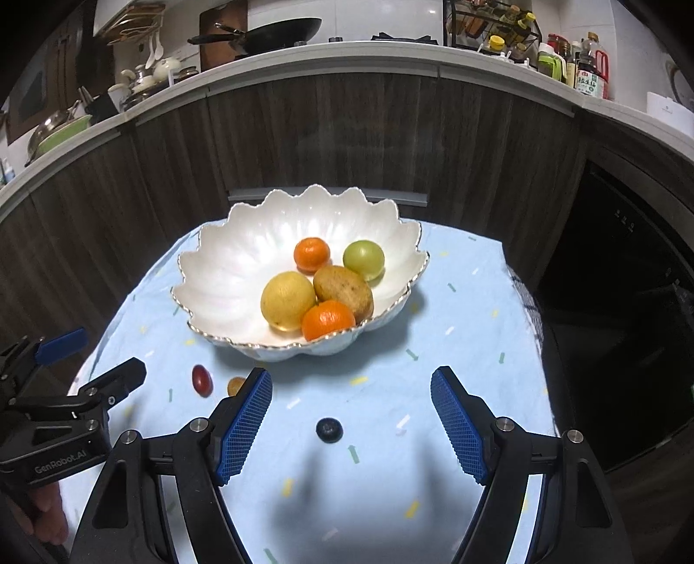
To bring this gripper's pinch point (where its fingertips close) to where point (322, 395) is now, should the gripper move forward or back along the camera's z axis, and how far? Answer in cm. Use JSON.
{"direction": "forward", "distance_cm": 9.6}

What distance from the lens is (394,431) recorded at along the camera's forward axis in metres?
0.199

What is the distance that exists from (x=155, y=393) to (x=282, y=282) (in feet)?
0.616

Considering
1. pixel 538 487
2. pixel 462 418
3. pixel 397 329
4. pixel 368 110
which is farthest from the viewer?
pixel 368 110

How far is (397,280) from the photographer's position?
0.934ft

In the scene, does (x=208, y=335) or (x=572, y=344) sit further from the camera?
(x=572, y=344)

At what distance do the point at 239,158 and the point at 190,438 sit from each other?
75.6cm

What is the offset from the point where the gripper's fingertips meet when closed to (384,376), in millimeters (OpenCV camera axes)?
(30, 34, 108)

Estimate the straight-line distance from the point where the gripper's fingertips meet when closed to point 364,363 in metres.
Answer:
0.122

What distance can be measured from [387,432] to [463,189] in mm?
605

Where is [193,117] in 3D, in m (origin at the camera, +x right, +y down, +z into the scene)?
(-0.447, -0.516, 0.529)

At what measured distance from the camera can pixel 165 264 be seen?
0.363 metres

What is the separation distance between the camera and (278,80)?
0.459m

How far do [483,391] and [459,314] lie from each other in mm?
97

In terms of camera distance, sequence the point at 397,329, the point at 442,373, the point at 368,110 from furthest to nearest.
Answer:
1. the point at 368,110
2. the point at 397,329
3. the point at 442,373

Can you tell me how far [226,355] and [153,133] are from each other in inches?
32.80

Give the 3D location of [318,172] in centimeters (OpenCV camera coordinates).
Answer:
(-8.3, -32.7, 63.5)

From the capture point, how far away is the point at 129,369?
0.115m

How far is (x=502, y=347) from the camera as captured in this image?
24.4 centimetres

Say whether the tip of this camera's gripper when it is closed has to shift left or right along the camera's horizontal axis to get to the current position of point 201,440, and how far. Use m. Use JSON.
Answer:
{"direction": "left", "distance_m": 0.047}

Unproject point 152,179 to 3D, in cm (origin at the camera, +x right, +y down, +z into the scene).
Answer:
(-70.9, -42.6, 68.7)

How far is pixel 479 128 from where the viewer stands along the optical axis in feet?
1.539

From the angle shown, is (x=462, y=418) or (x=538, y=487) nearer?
(x=462, y=418)

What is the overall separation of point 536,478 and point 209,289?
1.283 ft

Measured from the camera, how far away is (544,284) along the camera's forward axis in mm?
659

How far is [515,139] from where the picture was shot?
45.8 cm

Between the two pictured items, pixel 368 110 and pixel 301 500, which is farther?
pixel 368 110
